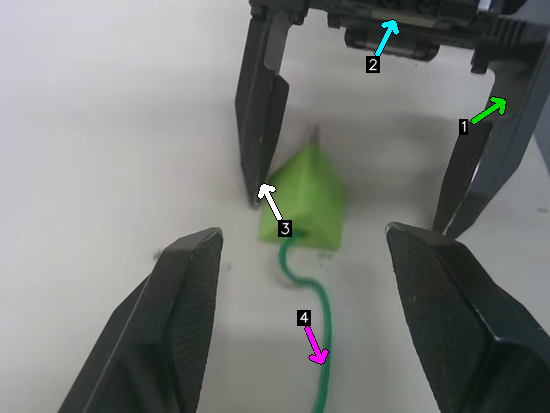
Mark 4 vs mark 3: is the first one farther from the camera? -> no
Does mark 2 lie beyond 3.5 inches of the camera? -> yes
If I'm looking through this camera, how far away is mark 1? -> 4.4 inches
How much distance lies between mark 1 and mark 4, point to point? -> 4.1 inches
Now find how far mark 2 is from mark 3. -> 2.9 inches
